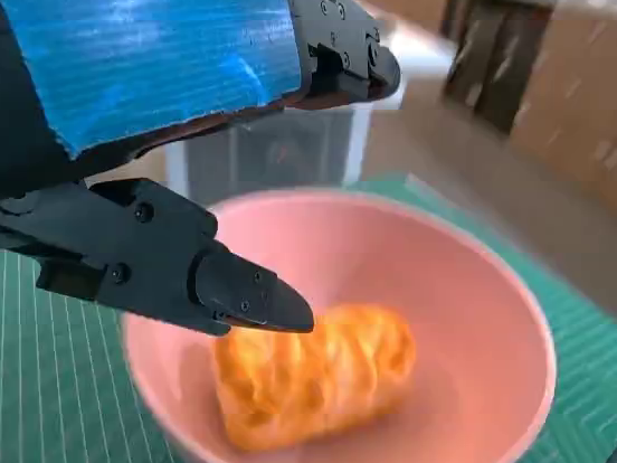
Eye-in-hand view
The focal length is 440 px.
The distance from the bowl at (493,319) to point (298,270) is 4.9in.
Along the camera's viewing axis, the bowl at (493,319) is 9.5in out.
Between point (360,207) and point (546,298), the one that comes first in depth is point (360,207).
